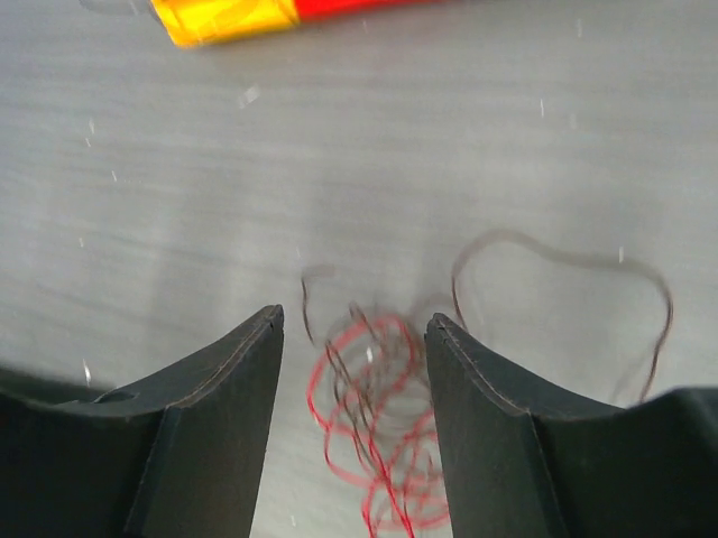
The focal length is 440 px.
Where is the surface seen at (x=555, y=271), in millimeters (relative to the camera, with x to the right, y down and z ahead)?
(122, 2, 274)

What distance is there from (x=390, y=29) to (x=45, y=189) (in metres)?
0.382

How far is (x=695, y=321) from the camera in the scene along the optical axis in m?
0.246

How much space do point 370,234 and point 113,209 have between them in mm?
260

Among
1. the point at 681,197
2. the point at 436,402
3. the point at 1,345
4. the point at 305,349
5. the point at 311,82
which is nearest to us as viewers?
the point at 436,402

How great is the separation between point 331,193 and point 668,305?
0.755ft

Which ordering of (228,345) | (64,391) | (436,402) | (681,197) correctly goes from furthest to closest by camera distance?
1. (64,391)
2. (681,197)
3. (436,402)
4. (228,345)

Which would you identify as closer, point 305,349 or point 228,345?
point 228,345

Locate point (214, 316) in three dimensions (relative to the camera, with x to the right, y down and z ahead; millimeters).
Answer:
(-119, 39, 359)

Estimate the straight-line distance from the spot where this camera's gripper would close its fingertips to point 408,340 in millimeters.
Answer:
158

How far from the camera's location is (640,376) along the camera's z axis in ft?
0.828

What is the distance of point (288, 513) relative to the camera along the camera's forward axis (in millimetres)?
318

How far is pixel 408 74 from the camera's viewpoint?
323 millimetres

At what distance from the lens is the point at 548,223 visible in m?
0.279

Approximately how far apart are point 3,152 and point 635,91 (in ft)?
1.976

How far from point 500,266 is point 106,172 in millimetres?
375

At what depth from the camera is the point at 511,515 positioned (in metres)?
0.072

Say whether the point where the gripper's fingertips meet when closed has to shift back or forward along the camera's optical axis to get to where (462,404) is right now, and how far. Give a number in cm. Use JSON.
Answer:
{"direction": "back", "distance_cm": 5.3}

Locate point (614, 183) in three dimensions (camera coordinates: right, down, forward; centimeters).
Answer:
(15.6, -5.2, 26.8)

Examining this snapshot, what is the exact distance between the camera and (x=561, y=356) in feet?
0.878

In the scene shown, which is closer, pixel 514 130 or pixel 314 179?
pixel 514 130

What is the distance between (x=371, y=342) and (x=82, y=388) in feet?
0.940

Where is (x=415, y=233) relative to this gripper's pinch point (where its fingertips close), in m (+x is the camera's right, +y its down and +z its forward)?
(0.041, -0.042, 0.158)

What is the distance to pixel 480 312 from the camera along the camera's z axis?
28.7cm

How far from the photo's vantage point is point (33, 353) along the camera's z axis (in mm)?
430

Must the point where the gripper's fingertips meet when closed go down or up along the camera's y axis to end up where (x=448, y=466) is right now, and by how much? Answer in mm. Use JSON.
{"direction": "down", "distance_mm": 33}

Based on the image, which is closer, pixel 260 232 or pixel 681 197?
pixel 681 197
